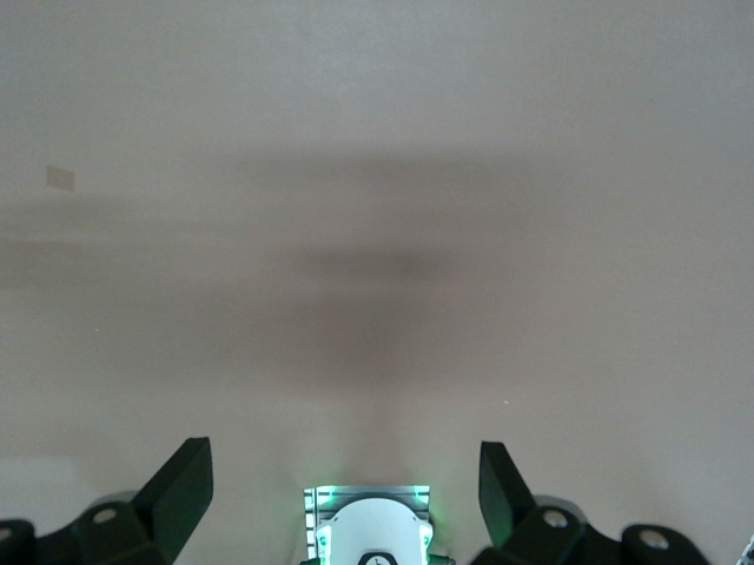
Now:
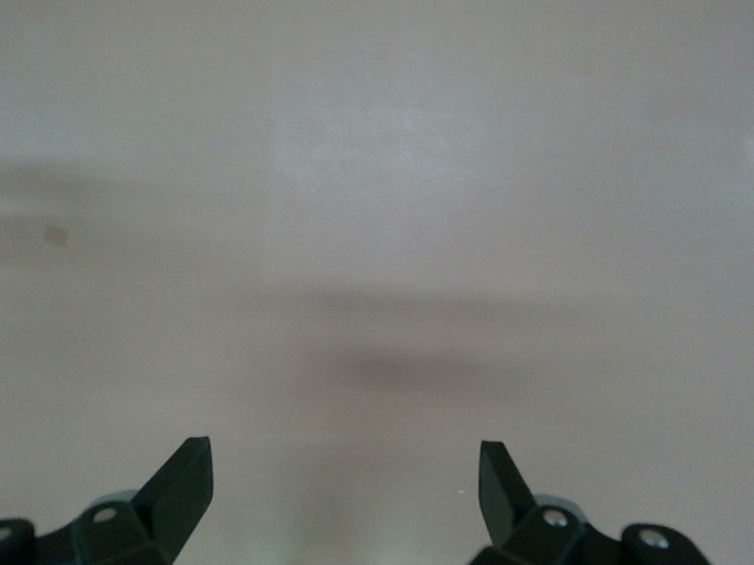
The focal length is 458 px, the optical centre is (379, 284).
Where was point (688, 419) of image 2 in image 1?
[719, 325]
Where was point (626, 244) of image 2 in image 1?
[686, 159]
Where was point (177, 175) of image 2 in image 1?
[196, 101]
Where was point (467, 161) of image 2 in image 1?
[529, 73]
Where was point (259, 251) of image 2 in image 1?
[300, 184]
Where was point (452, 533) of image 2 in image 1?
[496, 437]
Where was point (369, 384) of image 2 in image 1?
[420, 313]
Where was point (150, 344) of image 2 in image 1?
[187, 289]
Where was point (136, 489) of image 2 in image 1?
[190, 425]
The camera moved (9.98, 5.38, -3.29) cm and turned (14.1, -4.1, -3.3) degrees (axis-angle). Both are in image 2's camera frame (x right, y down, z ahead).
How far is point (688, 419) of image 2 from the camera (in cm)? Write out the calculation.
In image 1: (719, 325)
Lens distortion: small
Corrected for the turn = (719, 325) rotated by (-14.1, 4.1, 3.3) degrees = (790, 474)
Shift in x = 790 - 688 = 102 px
Pixels from centre = 790 - 379 = 411 px
Depth = (focal length * move right - pixels from centre * move ahead) / shift = (458 * 9.98 - 411 * (-3.29)) / 102 = (4570.84 - (-1352.19)) / 102 = 5923.03 / 102 = 58.1 cm
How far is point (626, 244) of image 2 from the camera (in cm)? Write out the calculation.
In image 1: (686, 159)
Lens distortion: small
Corrected for the turn = (686, 159) rotated by (-14.1, 4.1, 3.3) degrees = (729, 290)
Shift in x = 729 - 626 = 103 px
Pixels from centre = 729 - 379 = 350 px
Depth = (focal length * move right - pixels from centre * move ahead) / shift = (458 * 9.98 - 350 * (-3.29)) / 103 = (4570.84 - (-1151.5)) / 103 = 5722.34 / 103 = 55.6 cm
